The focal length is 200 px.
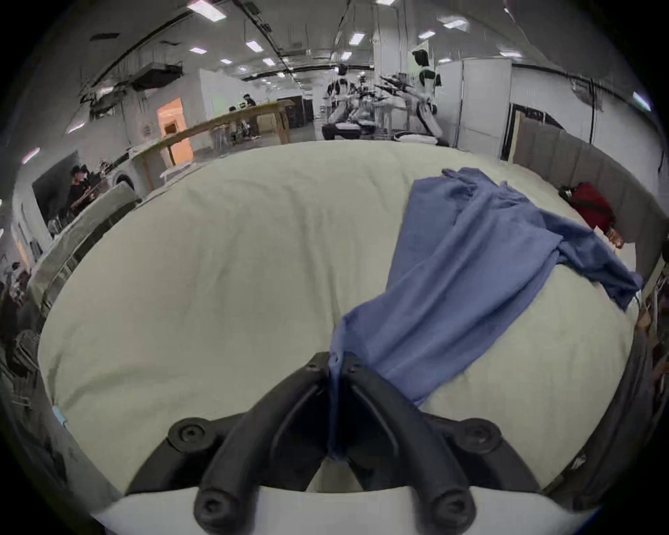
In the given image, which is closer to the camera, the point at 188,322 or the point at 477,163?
the point at 188,322

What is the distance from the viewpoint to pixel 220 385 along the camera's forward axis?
0.340 feet

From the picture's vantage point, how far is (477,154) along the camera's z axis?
29.89 inches

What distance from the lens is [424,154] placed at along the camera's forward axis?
1.902ft

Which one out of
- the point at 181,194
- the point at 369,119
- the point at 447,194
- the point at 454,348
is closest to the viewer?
the point at 454,348

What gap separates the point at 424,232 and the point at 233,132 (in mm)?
6865

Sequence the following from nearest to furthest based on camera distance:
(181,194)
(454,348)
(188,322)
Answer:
(454,348), (188,322), (181,194)

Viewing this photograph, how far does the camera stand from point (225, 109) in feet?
15.275

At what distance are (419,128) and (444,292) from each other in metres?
4.580

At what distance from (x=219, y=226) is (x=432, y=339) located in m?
0.291

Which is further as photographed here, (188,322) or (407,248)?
(407,248)

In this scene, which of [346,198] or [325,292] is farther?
[346,198]

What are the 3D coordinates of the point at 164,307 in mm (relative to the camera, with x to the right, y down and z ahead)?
(-173, 40, 150)

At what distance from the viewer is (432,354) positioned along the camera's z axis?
0.114 meters

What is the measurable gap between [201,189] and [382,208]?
46.0 cm

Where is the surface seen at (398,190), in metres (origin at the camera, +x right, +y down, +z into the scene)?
(0.108, -0.132, 0.310)

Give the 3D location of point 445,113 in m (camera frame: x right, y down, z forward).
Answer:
(1.966, -2.754, 2.438)

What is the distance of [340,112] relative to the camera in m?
2.829

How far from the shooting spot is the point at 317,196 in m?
0.298

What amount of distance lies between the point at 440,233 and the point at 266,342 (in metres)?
0.205

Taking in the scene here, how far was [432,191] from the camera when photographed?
272 millimetres

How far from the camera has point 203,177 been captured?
0.517 meters

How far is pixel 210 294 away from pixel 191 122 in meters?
7.413
